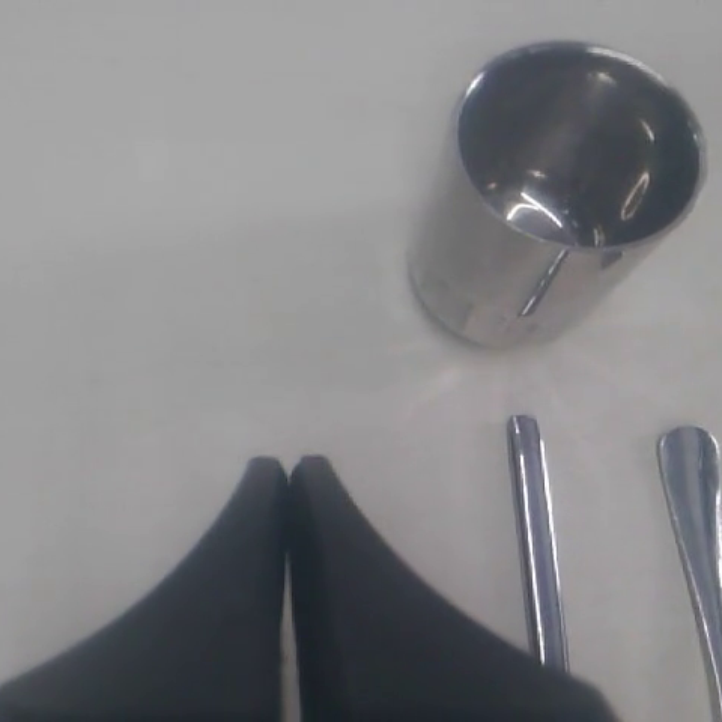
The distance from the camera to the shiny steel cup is 10 in.
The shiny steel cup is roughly 3 in across.
